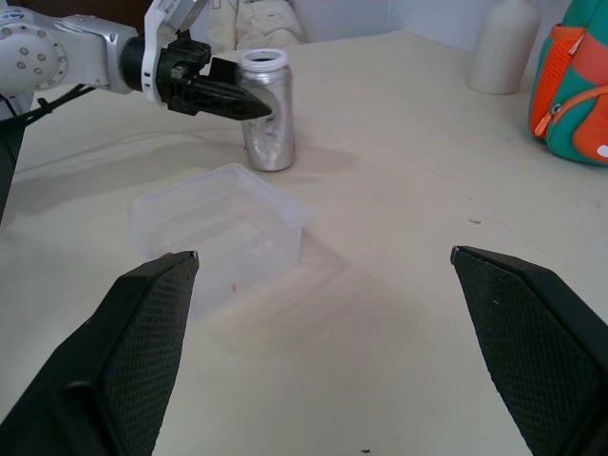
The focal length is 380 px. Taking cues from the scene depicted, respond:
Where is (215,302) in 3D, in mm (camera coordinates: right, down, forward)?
(-55, 52, 254)

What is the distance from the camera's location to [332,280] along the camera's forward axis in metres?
0.273

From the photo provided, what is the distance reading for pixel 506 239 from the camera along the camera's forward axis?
1.004 ft

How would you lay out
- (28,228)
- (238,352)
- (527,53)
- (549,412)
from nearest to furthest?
(549,412) → (238,352) → (28,228) → (527,53)

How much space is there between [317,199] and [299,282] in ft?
0.344

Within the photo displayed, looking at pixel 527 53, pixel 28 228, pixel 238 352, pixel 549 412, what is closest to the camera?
pixel 549 412

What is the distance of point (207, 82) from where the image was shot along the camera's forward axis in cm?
32.4

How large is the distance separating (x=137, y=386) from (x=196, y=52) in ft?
1.081

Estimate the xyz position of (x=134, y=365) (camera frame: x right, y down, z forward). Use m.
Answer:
(-0.028, 0.024, 0.064)

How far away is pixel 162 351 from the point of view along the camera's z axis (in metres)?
0.076

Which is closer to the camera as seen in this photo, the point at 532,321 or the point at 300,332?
the point at 532,321

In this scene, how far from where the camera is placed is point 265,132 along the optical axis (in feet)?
1.176

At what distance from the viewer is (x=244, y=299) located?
0.264 metres

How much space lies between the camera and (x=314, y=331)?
242 mm

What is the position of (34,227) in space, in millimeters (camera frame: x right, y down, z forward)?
(-232, 3, 333)

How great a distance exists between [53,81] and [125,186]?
0.109 meters

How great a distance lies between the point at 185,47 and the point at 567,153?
0.397 meters

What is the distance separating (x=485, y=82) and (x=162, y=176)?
0.485 m

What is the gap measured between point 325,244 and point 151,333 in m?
0.237

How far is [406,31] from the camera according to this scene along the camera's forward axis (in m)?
0.861

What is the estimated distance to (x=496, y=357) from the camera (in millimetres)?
81

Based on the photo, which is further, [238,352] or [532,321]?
[238,352]
